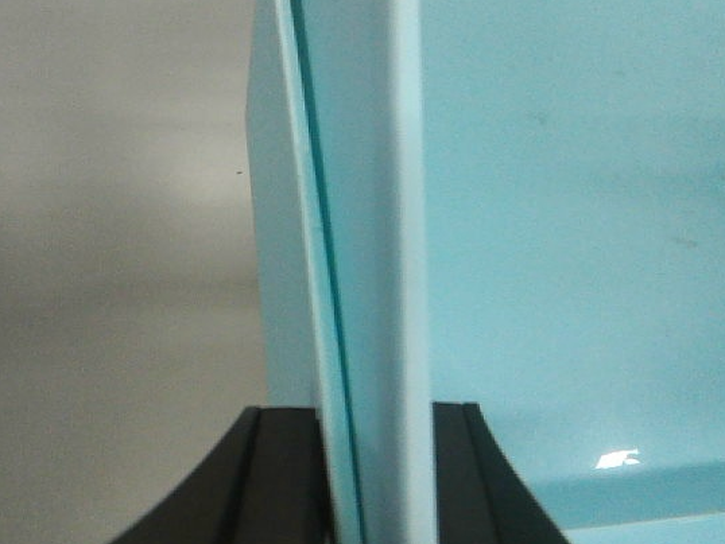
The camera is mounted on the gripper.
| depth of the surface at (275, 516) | 7.9 centimeters |
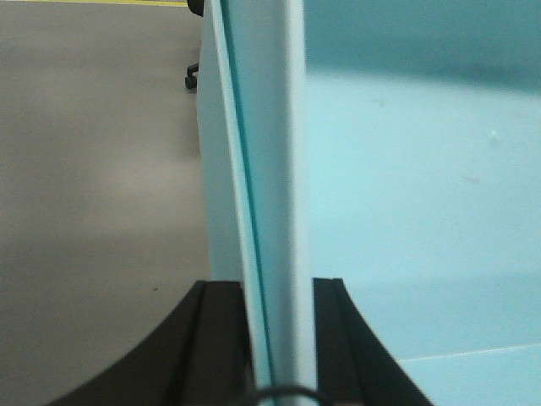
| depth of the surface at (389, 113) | 21.5 centimeters |
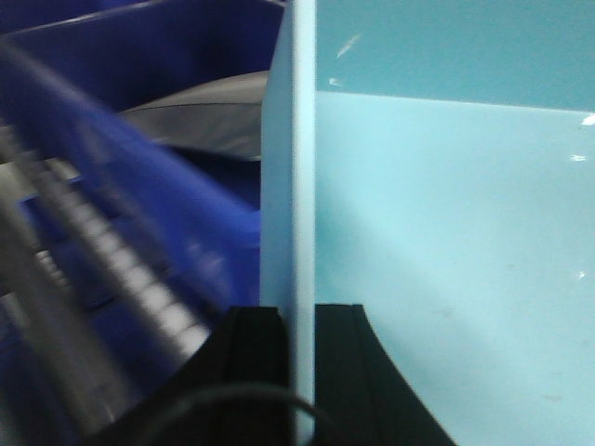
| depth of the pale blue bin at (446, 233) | 19.8 centimeters |
